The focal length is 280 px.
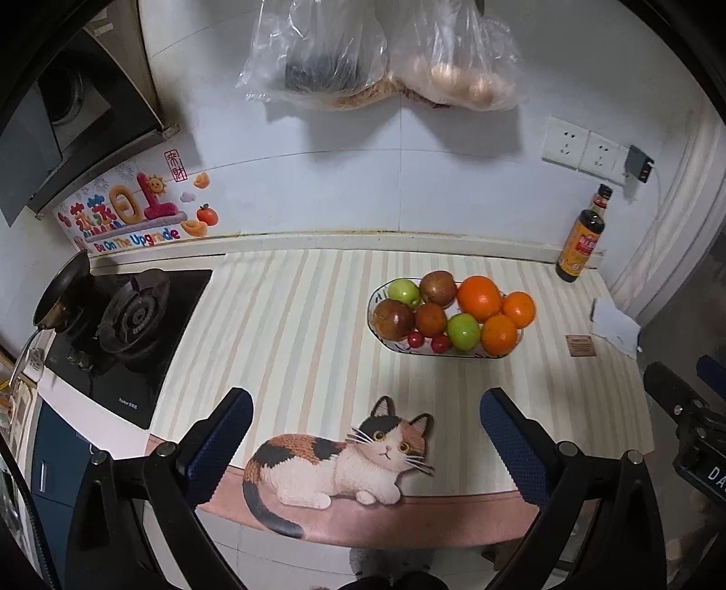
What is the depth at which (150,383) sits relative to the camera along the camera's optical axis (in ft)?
1.368

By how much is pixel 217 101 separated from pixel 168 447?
0.524 metres

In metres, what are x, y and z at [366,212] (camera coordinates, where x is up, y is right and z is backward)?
(0.191, 0.004, -0.534)

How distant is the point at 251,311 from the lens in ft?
1.690

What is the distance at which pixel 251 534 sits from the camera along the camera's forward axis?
0.275m

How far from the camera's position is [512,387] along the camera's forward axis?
0.394 metres

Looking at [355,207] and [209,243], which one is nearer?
[355,207]

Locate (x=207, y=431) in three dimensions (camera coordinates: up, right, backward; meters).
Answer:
(-0.042, -0.053, -0.076)

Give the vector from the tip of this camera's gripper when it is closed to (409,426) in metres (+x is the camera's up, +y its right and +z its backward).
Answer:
(-0.136, 0.064, -0.243)

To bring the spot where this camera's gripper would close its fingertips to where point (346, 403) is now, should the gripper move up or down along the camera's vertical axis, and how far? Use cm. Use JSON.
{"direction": "down", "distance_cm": 10.8}

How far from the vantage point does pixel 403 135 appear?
395mm

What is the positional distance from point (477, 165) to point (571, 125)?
207mm

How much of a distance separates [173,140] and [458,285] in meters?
0.642

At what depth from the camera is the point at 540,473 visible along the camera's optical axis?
60 mm

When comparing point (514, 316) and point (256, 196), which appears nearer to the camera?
point (514, 316)

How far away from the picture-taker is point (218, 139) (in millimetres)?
399

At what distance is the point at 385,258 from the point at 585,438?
528 mm

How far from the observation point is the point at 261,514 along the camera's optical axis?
0.295 metres

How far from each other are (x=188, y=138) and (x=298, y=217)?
30.0cm

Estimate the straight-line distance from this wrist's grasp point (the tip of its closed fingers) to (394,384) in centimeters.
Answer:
30.0

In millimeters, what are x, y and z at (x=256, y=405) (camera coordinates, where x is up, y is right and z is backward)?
(-154, -172, -401)

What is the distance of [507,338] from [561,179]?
0.340m

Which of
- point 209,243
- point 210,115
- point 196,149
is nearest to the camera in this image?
point 210,115

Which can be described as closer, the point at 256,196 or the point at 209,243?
the point at 256,196

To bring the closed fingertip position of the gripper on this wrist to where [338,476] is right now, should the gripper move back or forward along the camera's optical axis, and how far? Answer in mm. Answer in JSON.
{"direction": "forward", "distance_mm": 203}

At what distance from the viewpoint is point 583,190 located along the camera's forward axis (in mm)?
400

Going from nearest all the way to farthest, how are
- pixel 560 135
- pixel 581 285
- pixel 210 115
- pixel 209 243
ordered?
pixel 560 135
pixel 210 115
pixel 581 285
pixel 209 243
